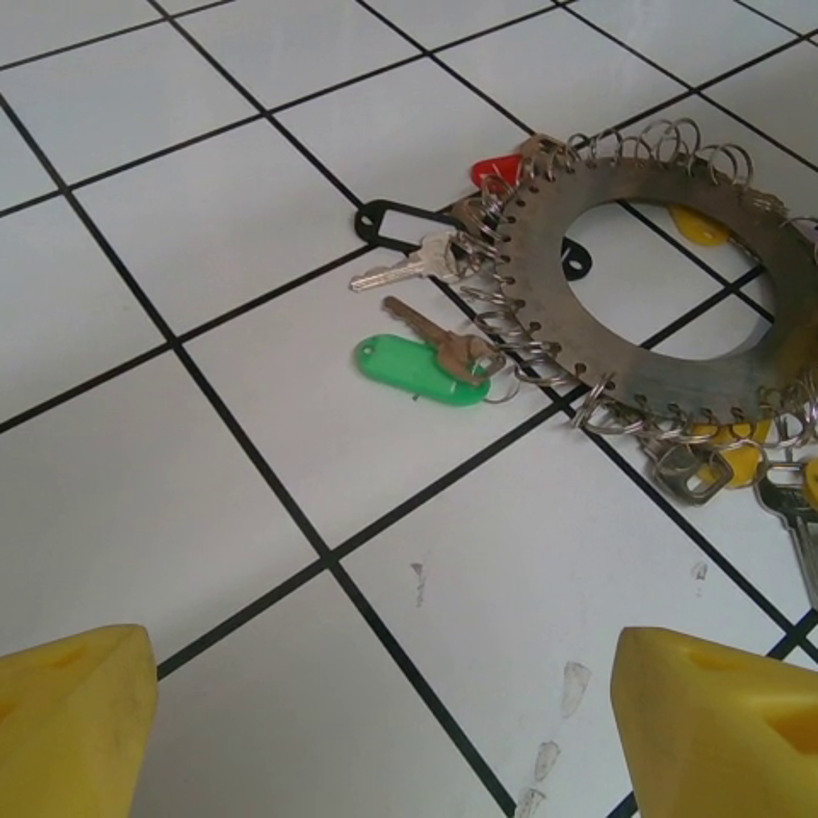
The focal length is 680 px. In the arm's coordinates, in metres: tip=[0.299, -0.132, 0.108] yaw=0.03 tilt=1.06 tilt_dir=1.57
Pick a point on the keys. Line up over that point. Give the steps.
Keys: at (421, 367)
Going straight down, the gripper lands at: (361, 758)
Error right in the picture: about 0.020 m
Error up in the picture: about 0.124 m
Picture right, in the arm's axes = (cos(yaw), sin(yaw)) = (cos(0.03), sin(0.03)) = (1.000, 0.030)
Picture up, in the arm's axes = (-sin(yaw), cos(yaw)) = (-0.030, 1.000)
Move = error right * picture right + error up * picture up = 0.020 * (1.000, 0.030) + 0.124 * (-0.030, 1.000) = (0.016, 0.125) m
Target = tip + move = (0.299, -0.132) + (0.016, 0.125) = (0.315, -0.007) m
Distance to move = sqrt(0.016^2 + 0.125^2) = 0.126 m
Lined up before the move (within 0.02 m)? 0.126 >= 0.02, so no
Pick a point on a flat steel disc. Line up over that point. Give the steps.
Flat steel disc: at (685, 375)
Going straight down, the gripper lands at: (361, 758)
Error right in the picture: about 0.117 m
Error up in the picture: about 0.126 m
Picture right, in the arm's axes = (cos(yaw), sin(yaw)) = (cos(0.03), sin(0.03)) = (1.000, 0.030)
Picture up, in the arm's axes = (-sin(yaw), cos(yaw)) = (-0.030, 1.000)
Move = error right * picture right + error up * picture up = 0.117 * (1.000, 0.030) + 0.126 * (-0.030, 1.000) = (0.113, 0.130) m
Target = tip + move = (0.299, -0.132) + (0.113, 0.130) = (0.412, -0.002) m
Distance to move = sqrt(0.113^2 + 0.130^2) = 0.172 m
Lined up before the move (within 0.02 m)? 0.172 >= 0.02, so no
